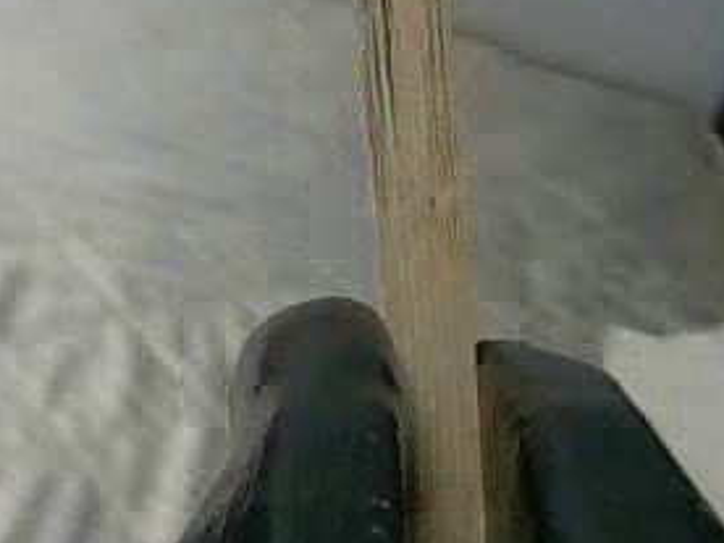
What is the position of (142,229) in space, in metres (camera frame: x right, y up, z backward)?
(-0.167, 0.032, -0.818)

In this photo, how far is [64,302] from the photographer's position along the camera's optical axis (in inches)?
28.16

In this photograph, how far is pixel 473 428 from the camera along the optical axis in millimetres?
87

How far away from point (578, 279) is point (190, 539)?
36.93 inches

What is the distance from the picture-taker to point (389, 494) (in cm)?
6.6

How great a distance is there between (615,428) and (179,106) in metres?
0.959

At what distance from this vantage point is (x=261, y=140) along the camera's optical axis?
3.277 ft

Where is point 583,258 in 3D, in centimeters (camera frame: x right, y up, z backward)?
(21.0, 1.2, -102.2)

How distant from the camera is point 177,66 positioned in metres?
1.069

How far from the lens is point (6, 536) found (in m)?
0.545

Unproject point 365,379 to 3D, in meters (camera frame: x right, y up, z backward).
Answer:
(0.000, -0.008, -0.077)

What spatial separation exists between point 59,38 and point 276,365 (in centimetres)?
102.9

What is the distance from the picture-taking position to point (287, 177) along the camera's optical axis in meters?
0.956

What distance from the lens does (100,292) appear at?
736 millimetres

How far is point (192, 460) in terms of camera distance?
63.4 cm
